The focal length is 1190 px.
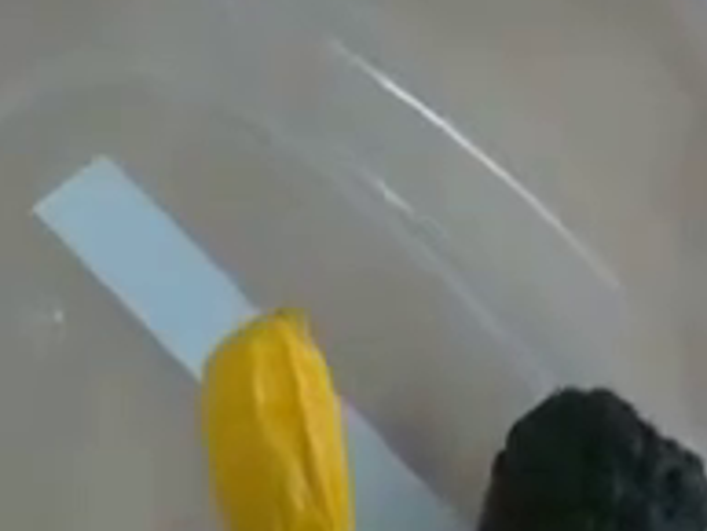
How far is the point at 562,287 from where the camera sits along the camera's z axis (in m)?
0.163

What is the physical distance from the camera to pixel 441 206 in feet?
0.538

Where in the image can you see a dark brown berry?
(595, 503)

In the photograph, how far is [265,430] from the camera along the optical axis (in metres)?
0.104

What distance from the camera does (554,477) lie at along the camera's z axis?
0.129m

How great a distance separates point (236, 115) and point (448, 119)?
2.9cm

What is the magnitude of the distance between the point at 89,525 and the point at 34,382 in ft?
0.062

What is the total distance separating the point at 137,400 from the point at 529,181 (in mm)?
62

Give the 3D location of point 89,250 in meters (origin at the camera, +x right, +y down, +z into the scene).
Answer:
(-0.034, -0.002, 0.150)

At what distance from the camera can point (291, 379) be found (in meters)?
0.107

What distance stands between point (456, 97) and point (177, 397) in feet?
0.193

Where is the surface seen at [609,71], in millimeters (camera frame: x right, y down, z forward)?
(36, -27, 179)

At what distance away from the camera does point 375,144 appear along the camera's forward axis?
0.543 ft

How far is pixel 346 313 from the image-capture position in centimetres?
15.5

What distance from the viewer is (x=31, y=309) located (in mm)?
146
